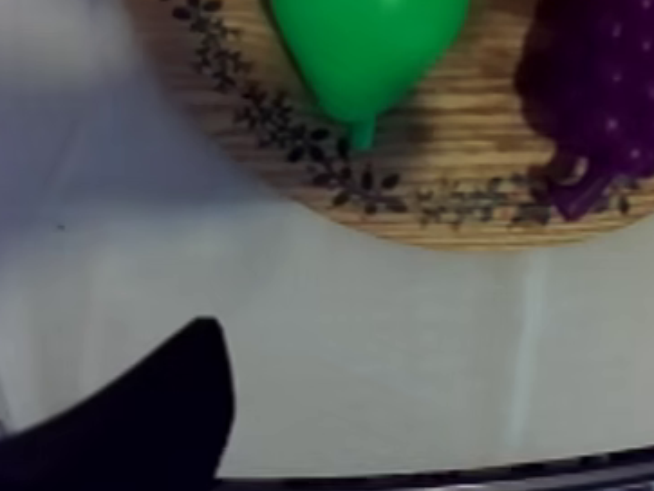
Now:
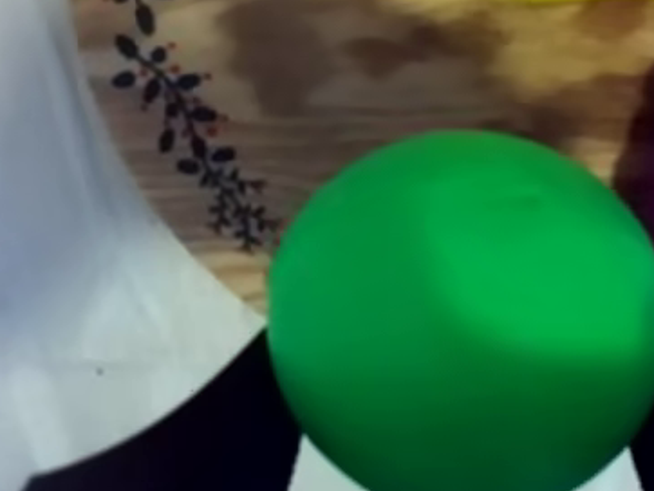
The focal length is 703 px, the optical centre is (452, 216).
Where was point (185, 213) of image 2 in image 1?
[173, 54]
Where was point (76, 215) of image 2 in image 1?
[73, 58]
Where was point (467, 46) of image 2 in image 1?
out of view
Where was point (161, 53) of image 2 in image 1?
out of view
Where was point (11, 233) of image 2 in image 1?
[9, 76]
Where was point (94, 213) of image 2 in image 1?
[90, 56]
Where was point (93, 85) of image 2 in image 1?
out of view
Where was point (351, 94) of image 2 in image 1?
out of view
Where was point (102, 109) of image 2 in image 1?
out of view
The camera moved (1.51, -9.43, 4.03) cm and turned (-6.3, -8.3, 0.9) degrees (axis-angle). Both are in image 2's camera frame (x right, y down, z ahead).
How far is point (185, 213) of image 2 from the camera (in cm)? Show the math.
Match in image 1: (173, 54)
Lens distortion: too large to triangulate
Depth by eye ≈ 23.2 cm
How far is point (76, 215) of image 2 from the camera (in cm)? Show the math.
Match in image 1: (73, 58)
Lens distortion: too large to triangulate
Depth by eye ≈ 23.3 cm
